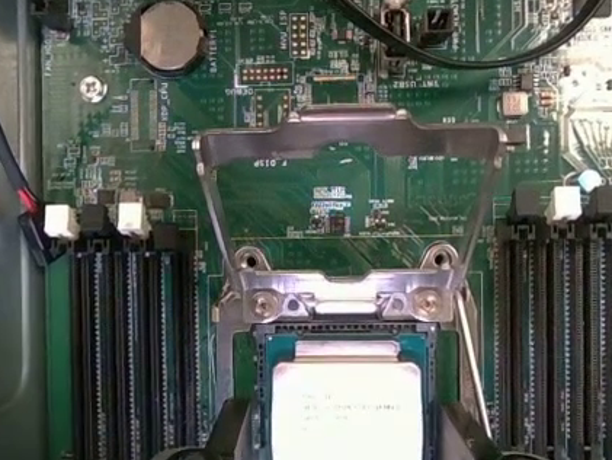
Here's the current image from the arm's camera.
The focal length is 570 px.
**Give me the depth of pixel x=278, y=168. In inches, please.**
6.7 in from the camera.

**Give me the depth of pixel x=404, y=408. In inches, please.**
6.2 in from the camera.

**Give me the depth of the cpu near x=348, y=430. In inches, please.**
6.2 in from the camera.

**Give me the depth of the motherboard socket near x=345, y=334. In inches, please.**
6.4 in from the camera.

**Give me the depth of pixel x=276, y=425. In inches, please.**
6.3 in from the camera.

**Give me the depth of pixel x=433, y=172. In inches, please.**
6.6 in from the camera.

